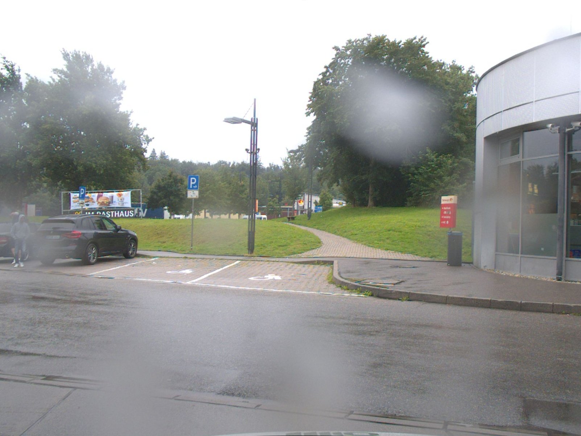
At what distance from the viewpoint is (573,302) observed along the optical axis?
32.4 ft

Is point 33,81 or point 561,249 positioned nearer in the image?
point 561,249

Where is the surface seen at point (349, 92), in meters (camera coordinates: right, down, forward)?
(4.30, -8.64, 42.43)

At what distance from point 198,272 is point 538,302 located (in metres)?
10.1

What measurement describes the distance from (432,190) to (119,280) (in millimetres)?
29622

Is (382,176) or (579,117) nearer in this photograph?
(579,117)

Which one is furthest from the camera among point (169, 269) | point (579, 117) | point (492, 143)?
point (169, 269)

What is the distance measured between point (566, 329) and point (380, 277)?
6.10 meters

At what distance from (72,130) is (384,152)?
2765cm

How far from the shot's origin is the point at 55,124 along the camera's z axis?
161 feet

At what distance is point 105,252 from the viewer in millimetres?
21187

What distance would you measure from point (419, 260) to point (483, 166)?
3.64 metres

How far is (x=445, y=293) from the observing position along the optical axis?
435 inches

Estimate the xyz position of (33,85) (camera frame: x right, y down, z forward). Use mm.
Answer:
(-20856, -10240, 47939)

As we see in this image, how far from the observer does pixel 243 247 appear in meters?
25.2

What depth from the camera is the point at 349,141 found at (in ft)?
149

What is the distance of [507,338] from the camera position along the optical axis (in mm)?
7635

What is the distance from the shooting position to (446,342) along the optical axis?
290 inches

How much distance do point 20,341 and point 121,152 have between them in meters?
47.1

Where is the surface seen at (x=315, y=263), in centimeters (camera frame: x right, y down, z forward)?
(83, 142, 1903)

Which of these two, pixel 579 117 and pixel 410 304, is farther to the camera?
pixel 579 117

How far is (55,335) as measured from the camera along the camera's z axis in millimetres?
7765

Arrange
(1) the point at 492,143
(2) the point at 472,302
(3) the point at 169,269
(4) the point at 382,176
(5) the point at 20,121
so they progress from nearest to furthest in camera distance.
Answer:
(2) the point at 472,302 → (1) the point at 492,143 → (3) the point at 169,269 → (4) the point at 382,176 → (5) the point at 20,121
